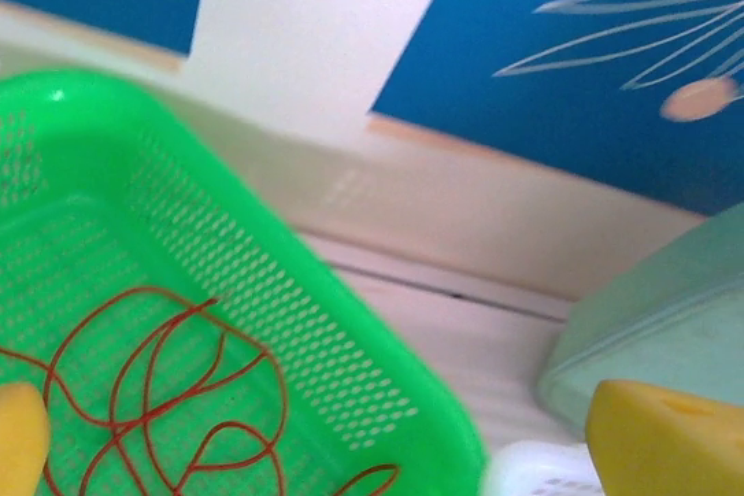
Q1. How far are the pincers' tips from the green basket located at 33,196? Answer in centimeters. A rough figure will do.
A1. about 34 centimetres

Q2. Relative to my fingertips, how far to the side is the white basket located at 541,488? Answer in centimeters. A rough figure will do.
A2. 13 centimetres to the right

Q3. Please tell me how far I should go up or down in the tool frame to center on the white basket located at 541,488. Answer in centimeters. A rough figure will do.
A3. 19 centimetres down

Q4. Along the approach direction, how far is the white basket located at 541,488 past the fingertips? Answer in centimeters. A rough figure will do.
A4. about 13 centimetres

